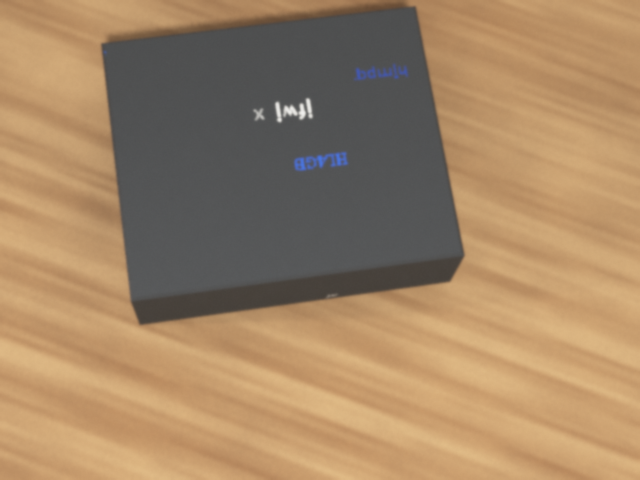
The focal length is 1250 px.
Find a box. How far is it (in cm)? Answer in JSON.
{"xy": [279, 164], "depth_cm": 32.7}
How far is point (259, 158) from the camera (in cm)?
32.7
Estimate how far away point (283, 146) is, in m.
0.328
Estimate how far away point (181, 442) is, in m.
0.331
